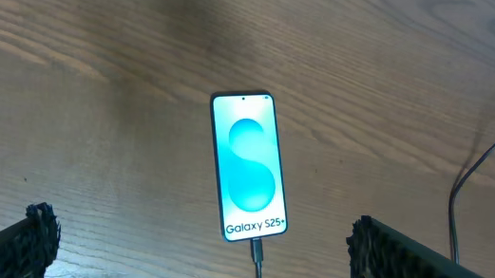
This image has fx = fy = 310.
Only counting the approach direction, the phone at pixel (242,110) is forward of the fingertip plane by ten inches.
Aligning the TCP with the phone requires a shift to the right.
